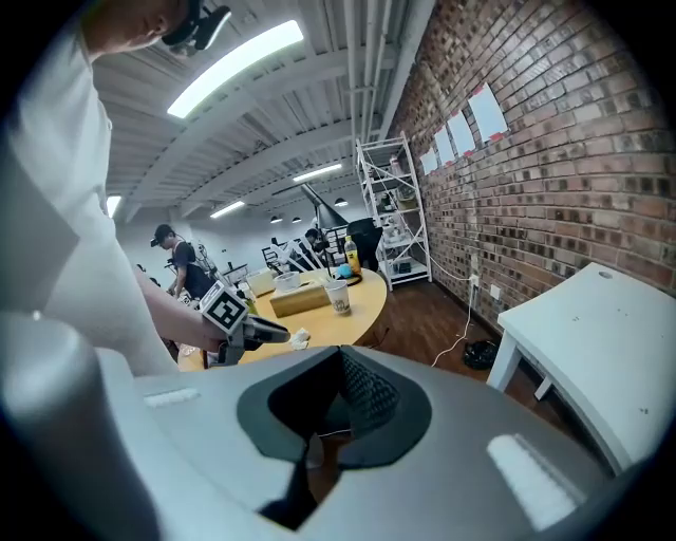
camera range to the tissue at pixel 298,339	15.9 in
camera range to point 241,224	164.4 in
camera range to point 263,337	12.0 in
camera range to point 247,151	100.6 in
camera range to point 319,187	160.3 in
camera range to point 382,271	95.2 in
